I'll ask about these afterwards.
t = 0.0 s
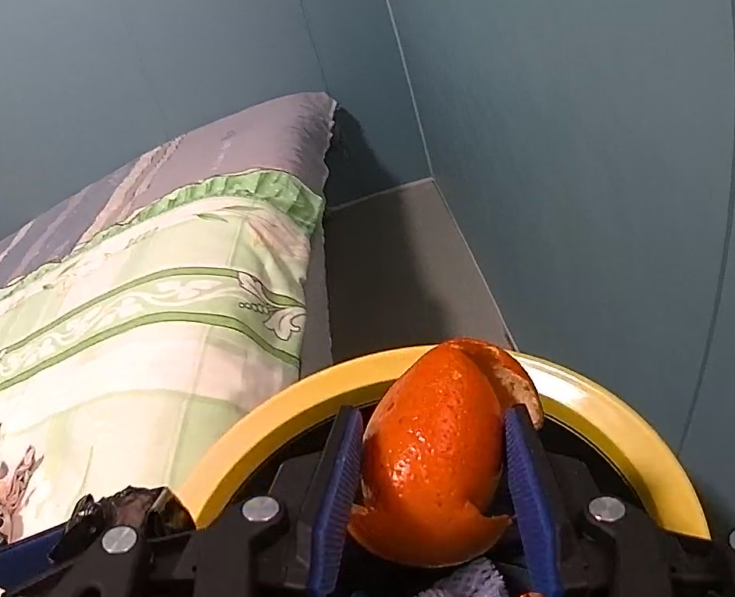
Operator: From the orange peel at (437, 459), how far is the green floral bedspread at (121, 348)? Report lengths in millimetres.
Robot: 417
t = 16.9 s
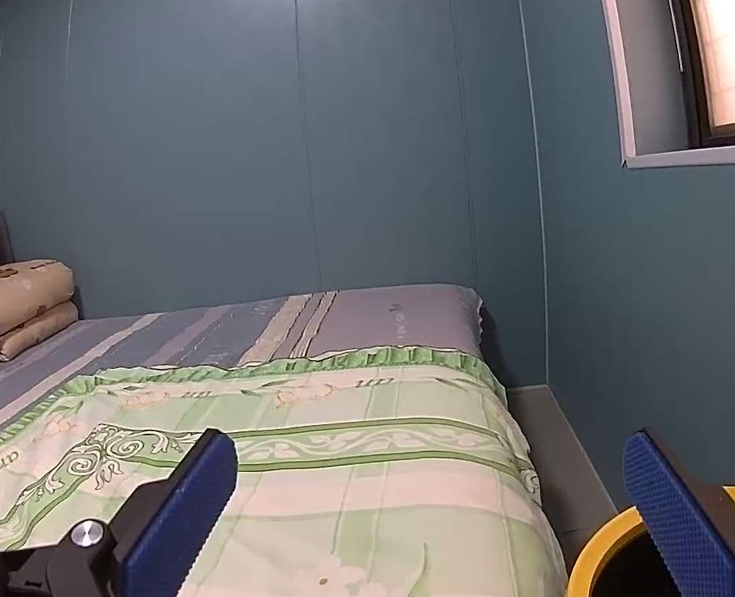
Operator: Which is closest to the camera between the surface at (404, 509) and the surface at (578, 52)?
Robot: surface at (404, 509)
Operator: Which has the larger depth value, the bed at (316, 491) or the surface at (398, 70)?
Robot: surface at (398, 70)
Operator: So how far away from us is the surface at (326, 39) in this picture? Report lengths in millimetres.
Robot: 1637
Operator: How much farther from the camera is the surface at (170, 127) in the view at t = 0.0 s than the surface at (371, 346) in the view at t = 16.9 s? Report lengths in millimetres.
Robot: 496
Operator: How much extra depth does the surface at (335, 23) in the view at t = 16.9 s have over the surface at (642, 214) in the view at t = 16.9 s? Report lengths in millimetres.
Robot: 804
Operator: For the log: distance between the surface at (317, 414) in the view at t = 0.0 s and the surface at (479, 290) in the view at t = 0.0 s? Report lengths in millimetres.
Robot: 940
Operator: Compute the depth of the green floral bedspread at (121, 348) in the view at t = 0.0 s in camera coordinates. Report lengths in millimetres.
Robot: 430
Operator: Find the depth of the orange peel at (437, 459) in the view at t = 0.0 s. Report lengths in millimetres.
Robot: 106
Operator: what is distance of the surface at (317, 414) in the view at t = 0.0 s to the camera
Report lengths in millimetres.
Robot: 278
